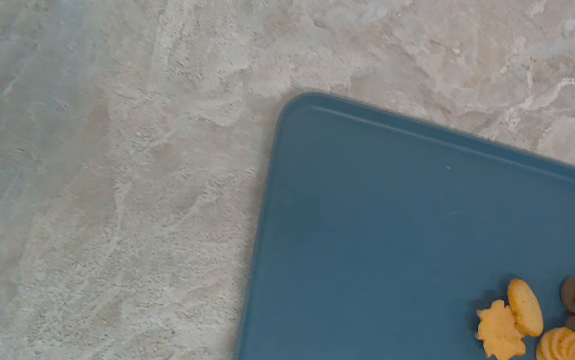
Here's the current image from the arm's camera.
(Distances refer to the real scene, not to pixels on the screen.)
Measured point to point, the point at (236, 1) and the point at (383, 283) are 0.239 m apart.
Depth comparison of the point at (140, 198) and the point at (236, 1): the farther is the point at (236, 1).
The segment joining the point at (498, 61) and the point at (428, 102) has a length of 0.099 m.
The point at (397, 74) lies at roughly 0.376 m from the camera.
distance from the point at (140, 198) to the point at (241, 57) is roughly 0.127 m
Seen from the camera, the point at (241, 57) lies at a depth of 0.352 m.
